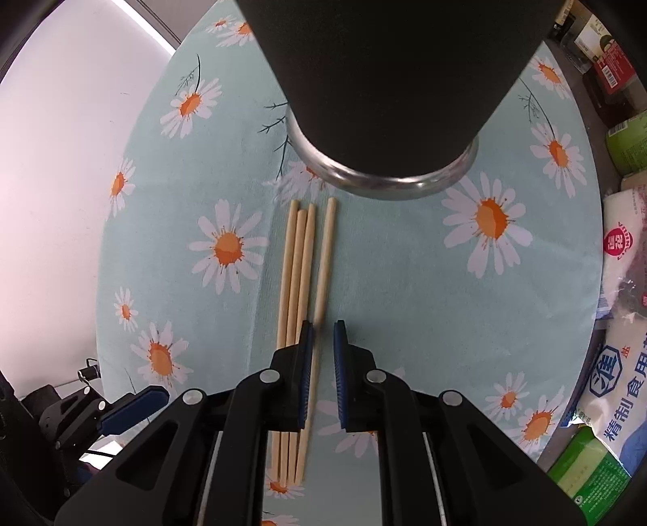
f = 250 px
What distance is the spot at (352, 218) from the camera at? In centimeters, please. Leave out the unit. 13.0
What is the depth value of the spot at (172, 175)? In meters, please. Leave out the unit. 0.151
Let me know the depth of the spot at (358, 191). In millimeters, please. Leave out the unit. 128
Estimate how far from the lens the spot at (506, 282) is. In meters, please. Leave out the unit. 0.114
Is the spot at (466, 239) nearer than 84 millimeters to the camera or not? no
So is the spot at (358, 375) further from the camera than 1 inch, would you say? yes
